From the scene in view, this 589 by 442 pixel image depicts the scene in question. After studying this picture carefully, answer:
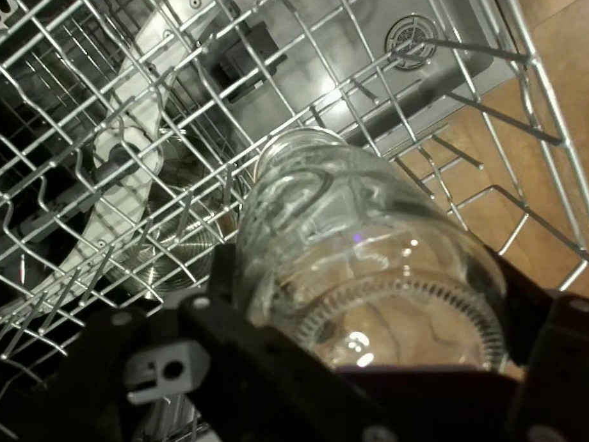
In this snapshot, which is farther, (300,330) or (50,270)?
(50,270)

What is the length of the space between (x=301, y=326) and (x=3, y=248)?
1.223 feet

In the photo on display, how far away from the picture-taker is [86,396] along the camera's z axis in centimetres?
8.4

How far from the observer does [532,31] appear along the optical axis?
0.967 m

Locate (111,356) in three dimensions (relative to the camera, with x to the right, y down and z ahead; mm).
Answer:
(-38, 28, 95)

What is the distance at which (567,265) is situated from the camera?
1.202m

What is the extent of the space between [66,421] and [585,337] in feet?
0.338

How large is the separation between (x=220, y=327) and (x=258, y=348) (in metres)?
0.017

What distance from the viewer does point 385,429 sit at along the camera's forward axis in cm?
7.2

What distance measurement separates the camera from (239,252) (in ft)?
0.490

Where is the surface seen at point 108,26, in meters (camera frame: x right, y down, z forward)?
(-0.140, -0.146, 0.345)

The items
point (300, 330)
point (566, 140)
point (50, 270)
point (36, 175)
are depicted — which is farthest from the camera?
point (50, 270)

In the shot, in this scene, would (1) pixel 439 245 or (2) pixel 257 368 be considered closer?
(2) pixel 257 368

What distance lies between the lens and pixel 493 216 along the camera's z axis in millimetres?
1134

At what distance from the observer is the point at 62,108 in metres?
0.731

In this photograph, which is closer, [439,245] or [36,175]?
[439,245]

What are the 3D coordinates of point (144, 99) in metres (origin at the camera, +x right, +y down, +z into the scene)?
(-0.130, -0.105, 0.399)

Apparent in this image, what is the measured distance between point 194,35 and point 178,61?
0.025 metres

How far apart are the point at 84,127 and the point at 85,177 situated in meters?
0.054

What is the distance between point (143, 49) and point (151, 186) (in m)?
0.125

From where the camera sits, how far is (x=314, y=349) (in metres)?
0.126

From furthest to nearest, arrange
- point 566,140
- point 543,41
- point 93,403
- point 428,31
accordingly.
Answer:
1. point 543,41
2. point 428,31
3. point 566,140
4. point 93,403

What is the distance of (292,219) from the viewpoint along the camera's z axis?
0.470 ft
